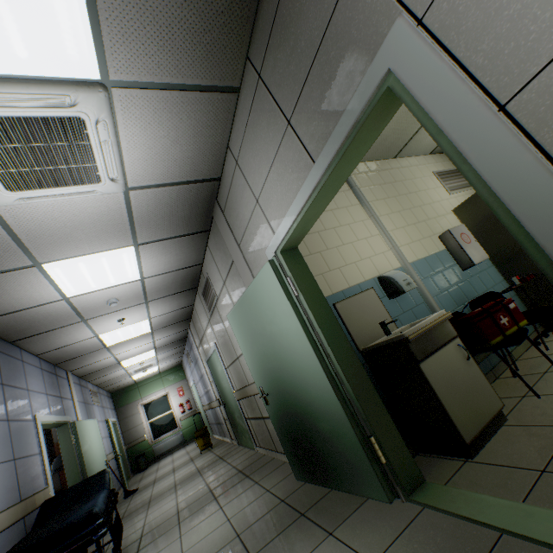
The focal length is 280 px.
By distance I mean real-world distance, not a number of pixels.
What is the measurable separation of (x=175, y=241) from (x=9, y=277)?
179 centimetres

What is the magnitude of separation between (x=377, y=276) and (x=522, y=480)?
204 centimetres

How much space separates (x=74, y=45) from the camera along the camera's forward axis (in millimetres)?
1600

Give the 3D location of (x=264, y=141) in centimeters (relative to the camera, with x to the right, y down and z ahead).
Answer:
(-9, -108, 221)

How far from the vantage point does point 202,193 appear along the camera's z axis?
10.5ft

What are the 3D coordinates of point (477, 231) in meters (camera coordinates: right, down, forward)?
(3.02, -0.68, 4.16)

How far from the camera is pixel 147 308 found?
5.48 m

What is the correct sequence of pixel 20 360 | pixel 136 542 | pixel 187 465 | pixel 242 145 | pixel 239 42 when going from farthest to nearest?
pixel 187 465 → pixel 20 360 → pixel 136 542 → pixel 242 145 → pixel 239 42

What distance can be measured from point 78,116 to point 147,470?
1215cm

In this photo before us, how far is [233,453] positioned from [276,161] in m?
6.15

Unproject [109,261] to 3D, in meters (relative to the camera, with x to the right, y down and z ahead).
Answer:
(-2.15, -0.19, 3.56)

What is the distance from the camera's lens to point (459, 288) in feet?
12.0

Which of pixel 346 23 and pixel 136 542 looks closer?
pixel 346 23

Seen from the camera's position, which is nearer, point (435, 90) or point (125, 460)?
point (435, 90)

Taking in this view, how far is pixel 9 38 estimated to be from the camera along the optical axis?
1462 millimetres

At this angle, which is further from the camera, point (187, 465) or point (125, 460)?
point (125, 460)

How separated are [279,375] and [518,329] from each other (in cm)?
236

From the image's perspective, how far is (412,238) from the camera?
12.4ft

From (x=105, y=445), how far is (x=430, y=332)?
9678mm

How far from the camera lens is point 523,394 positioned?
2.54 m

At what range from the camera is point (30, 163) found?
6.61ft

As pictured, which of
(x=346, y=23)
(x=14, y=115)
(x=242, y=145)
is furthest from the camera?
(x=242, y=145)

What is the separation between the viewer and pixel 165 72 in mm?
1931
